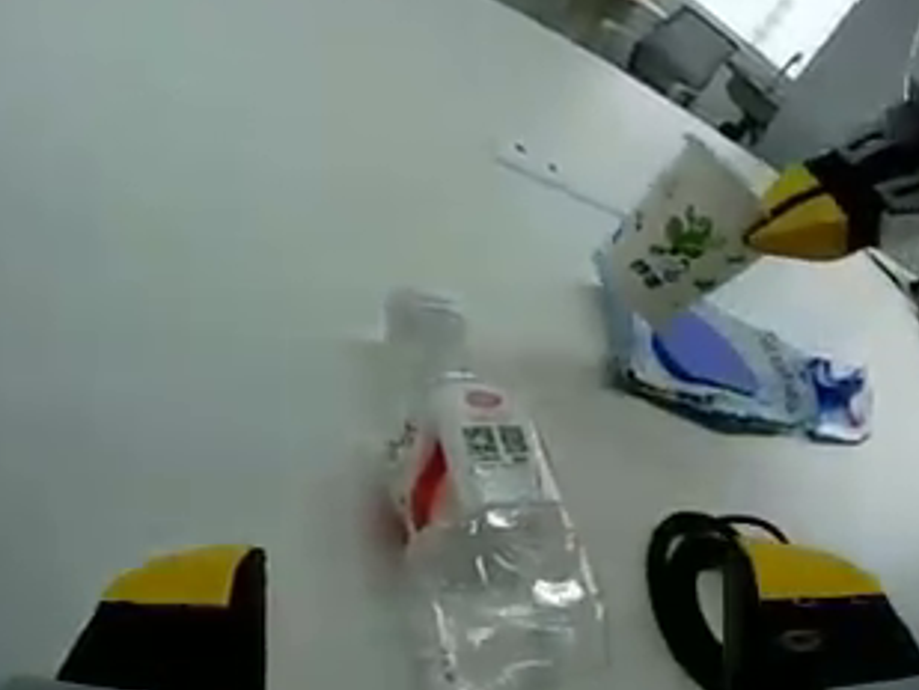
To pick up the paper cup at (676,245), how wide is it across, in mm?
58 mm.

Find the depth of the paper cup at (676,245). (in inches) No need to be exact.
12 in.

